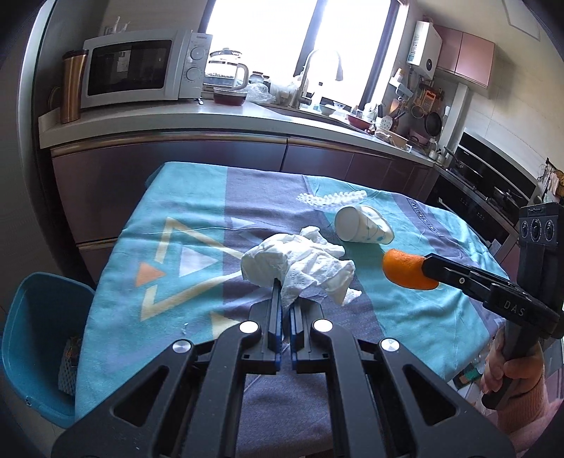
Operator: depth from camera for point (406,321)
Robot: 0.22 metres
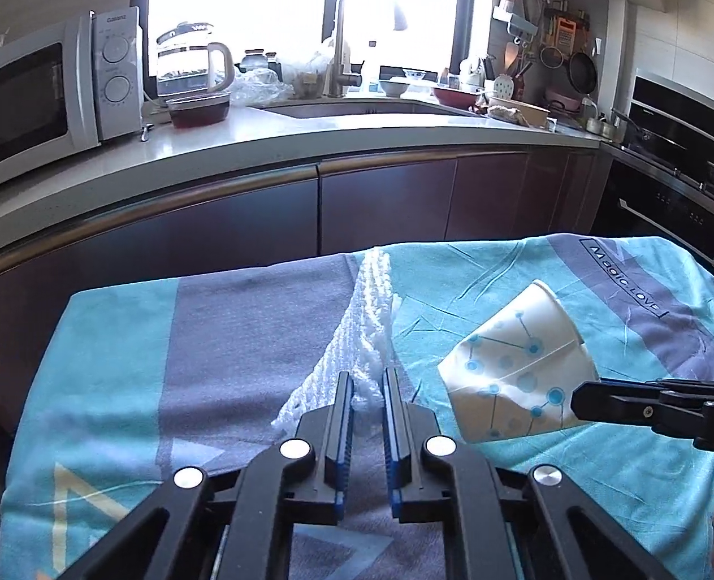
Operator: depth from camera for point (95,192)
Robot: 0.34 metres
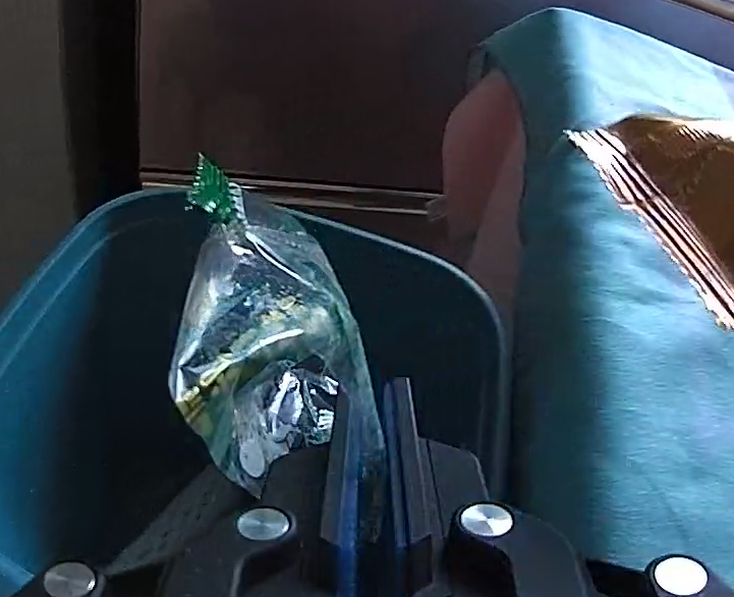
Operator: depth from camera for point (434,31)
Robot: 0.57 metres
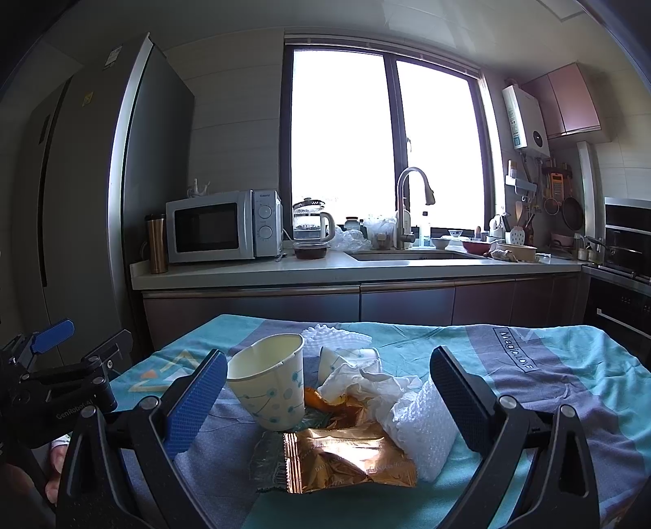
Operator: depth from camera for point (391,151)
Robot: 1.33 metres
